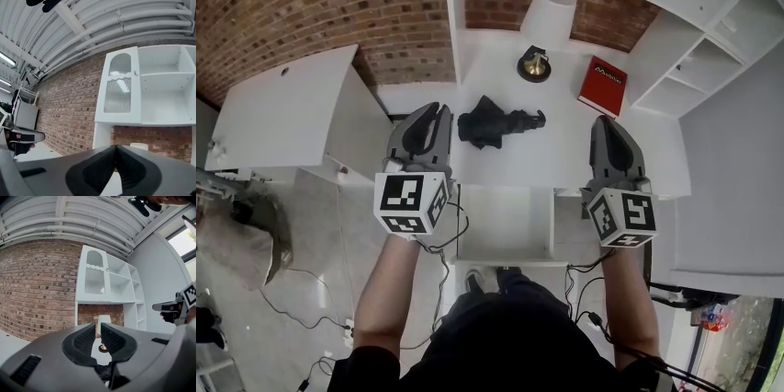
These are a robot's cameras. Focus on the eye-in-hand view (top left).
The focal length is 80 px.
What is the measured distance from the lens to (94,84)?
1.143m

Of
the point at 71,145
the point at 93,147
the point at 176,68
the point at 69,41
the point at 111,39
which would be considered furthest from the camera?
the point at 69,41

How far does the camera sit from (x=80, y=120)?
41.08 inches

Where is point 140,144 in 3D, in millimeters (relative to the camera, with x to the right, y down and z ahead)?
(264, 301, 405)

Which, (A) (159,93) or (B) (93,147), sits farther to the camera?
(A) (159,93)

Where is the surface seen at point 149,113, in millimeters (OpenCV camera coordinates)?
(429, 124, 553)

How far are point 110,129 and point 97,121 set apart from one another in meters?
0.252

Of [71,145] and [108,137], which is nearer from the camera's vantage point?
[108,137]

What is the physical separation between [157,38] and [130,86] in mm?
1228

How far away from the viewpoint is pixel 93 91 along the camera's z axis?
1.105 meters

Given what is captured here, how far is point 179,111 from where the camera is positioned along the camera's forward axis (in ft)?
1.357

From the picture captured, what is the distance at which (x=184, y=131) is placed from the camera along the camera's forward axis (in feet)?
1.217

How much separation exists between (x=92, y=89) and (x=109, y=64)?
20.72 inches

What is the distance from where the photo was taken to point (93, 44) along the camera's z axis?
136.0cm

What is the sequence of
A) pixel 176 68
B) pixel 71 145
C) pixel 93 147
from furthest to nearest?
pixel 71 145 → pixel 176 68 → pixel 93 147

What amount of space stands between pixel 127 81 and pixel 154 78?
0.193 m

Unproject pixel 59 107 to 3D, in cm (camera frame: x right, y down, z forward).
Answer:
(-71.4, 16.4, 144.2)

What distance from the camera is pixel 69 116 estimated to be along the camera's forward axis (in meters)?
1.194

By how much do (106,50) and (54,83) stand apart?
1513 millimetres

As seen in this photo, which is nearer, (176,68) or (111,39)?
(176,68)

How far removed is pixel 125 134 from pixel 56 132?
1.163 metres

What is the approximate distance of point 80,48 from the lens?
1.399m

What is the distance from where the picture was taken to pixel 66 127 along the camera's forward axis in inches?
45.06
